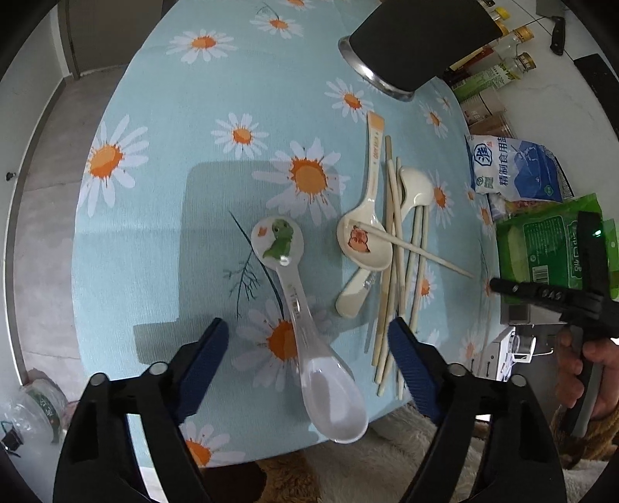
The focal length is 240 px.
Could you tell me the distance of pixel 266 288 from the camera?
5.23 inches

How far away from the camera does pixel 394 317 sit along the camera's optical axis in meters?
0.173

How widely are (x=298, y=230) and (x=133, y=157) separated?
11.4cm

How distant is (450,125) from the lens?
0.279 m

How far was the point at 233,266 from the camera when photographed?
12.6cm

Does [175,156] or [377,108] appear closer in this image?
[175,156]

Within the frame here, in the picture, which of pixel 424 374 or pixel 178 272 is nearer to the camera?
pixel 424 374

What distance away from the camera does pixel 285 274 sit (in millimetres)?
133

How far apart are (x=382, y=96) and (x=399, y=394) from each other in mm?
295

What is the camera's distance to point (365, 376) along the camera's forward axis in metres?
0.156

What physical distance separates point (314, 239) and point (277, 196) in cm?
3.5

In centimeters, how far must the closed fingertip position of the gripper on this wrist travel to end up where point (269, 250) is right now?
4.5

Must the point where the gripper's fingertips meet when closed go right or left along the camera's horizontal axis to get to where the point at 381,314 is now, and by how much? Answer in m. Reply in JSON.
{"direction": "right", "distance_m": 0.052}

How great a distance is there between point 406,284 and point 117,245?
20.2 centimetres

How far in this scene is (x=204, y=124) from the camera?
0.125m

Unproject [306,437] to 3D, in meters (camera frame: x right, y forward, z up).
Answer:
(-0.003, 0.130, -0.121)

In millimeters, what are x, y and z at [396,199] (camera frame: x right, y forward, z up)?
(68, 177, 47)

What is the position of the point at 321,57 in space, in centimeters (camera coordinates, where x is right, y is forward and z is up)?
(1.0, 17.9, 20.6)

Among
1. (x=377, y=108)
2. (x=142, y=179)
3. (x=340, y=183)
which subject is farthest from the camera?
(x=377, y=108)

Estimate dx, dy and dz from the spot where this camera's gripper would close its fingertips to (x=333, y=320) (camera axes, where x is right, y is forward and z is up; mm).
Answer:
(15, 18, -5)

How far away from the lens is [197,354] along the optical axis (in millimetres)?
79

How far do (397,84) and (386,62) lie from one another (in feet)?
0.110

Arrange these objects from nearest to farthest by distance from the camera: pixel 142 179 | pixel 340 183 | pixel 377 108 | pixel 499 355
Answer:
pixel 142 179
pixel 340 183
pixel 377 108
pixel 499 355

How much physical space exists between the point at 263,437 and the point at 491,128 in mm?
489

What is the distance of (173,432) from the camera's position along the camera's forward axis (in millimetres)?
43

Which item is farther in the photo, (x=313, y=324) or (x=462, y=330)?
(x=462, y=330)

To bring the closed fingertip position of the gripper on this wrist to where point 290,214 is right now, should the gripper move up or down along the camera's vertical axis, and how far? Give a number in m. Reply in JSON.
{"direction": "up", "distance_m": 0.062}
